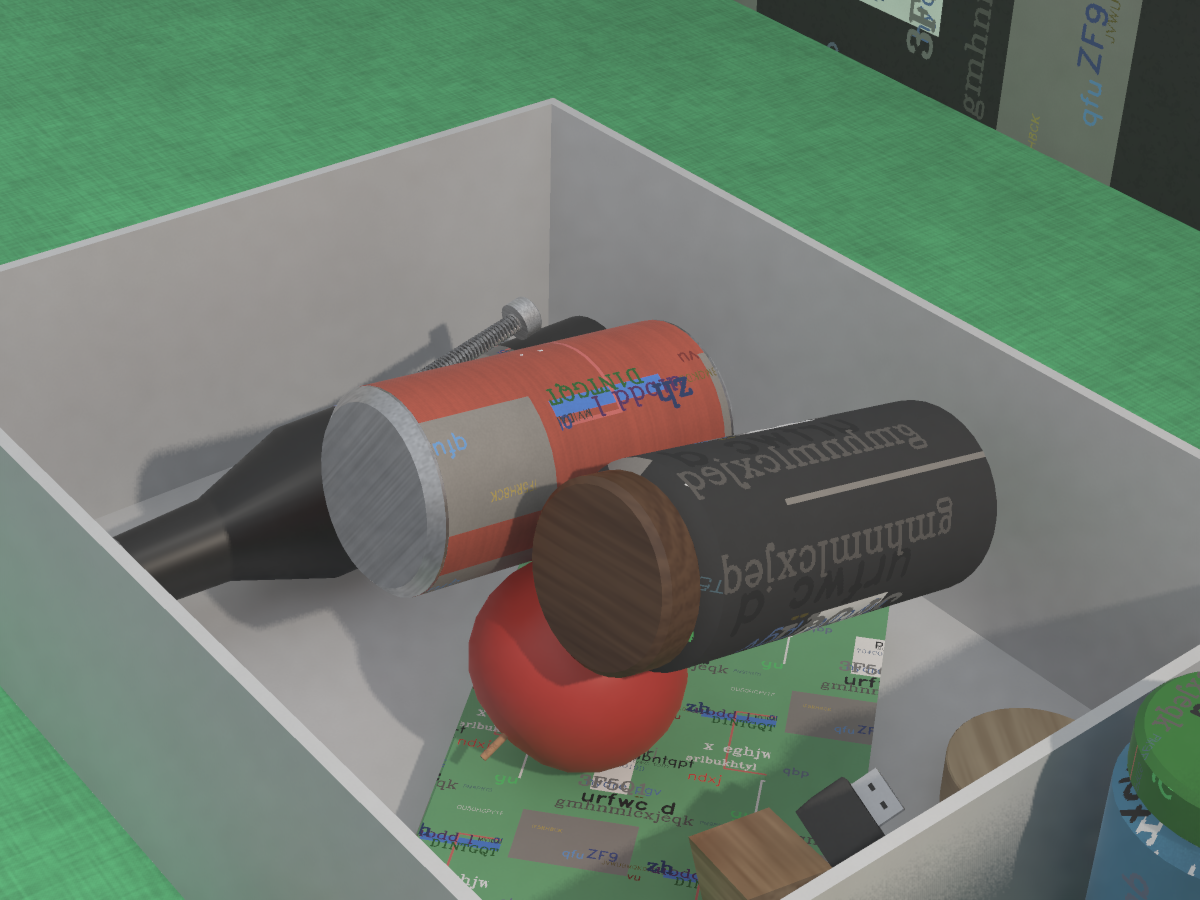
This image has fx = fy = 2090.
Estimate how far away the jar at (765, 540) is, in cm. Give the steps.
Real size ≈ 6.2 cm
Opposite edges: (739, 434), (789, 635)
Apparent size = sqrt((789 - 739)^2 + (635 - 434)^2) = 207 px
Depth = focal length * real size / apparent size = 2090 * 6.2 / 207 = 62.6 cm
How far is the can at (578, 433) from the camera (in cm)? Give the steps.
Real size ≈ 13.3 cm
Opposite edges: (328, 509), (726, 389)
Apparent size = sqrt((726 - 328)^2 + (509 - 389)^2) = 416 px
Depth = focal length * real size / apparent size = 2090 * 13.3 / 416 = 66.8 cm
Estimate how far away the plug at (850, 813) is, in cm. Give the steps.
Real size ≈ 2.6 cm
Opposite edges: (813, 839), (890, 787)
Apparent size = sqrt((890 - 813)^2 + (839 - 787)^2) = 93 px
Depth = focal length * real size / apparent size = 2090 * 2.6 / 93 = 58.4 cm
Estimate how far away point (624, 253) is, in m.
0.864
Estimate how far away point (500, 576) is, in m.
0.790
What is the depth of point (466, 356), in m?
0.791
